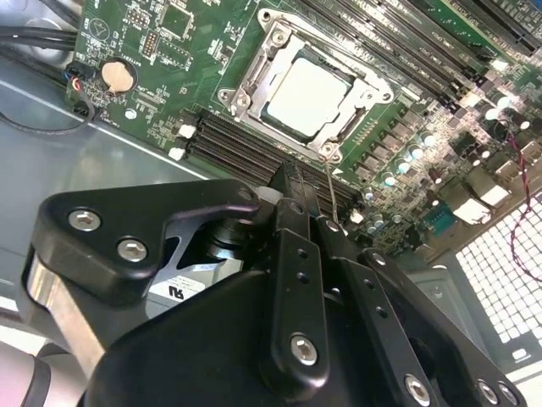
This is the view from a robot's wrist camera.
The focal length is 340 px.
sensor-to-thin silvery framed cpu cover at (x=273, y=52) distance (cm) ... 20.6
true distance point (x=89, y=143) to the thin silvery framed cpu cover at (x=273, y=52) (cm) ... 13.5
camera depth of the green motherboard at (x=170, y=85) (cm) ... 22.5
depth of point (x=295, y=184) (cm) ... 14.3
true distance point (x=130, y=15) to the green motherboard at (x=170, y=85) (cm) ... 4.5
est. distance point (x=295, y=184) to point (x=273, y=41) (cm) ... 10.6
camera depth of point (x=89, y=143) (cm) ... 22.4
